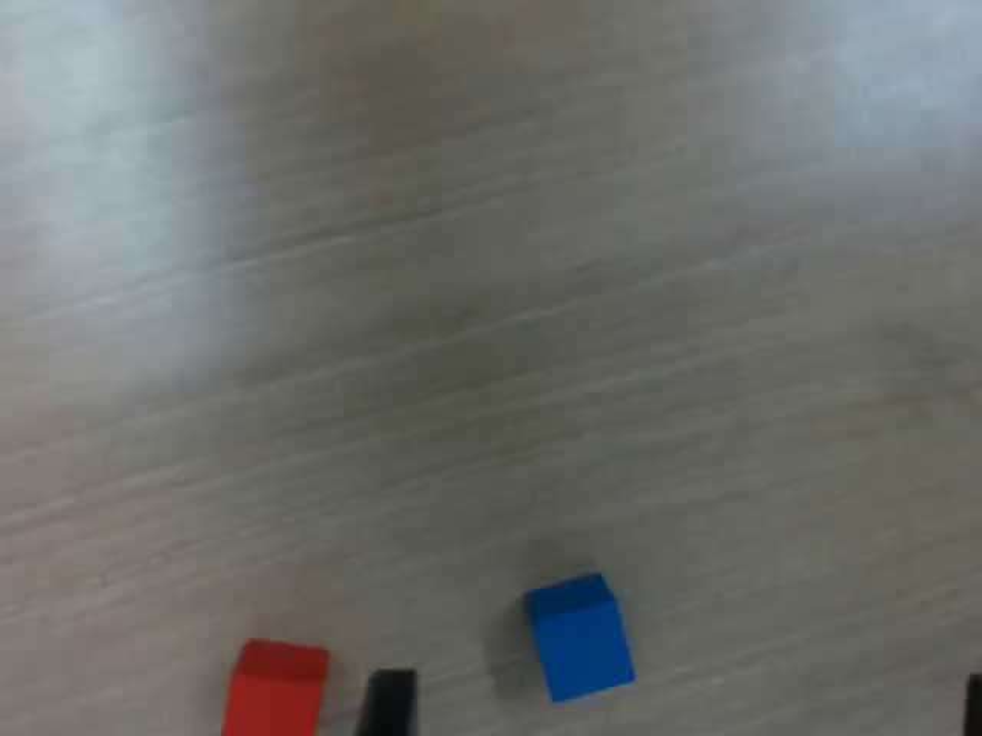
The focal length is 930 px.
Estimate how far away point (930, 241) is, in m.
0.293
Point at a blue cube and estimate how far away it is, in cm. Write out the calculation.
Pixel: (574, 614)
Endpoints: (565, 581), (595, 691)
Apparent size = sqrt((595 - 565)^2 + (691 - 581)^2) = 114 px
Physical size: about 3.3 cm
Distance = focal length * physical size / apparent size = 930 * 3.3 / 114 = 26.9 cm
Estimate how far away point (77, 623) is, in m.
0.286
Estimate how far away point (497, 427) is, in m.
0.289
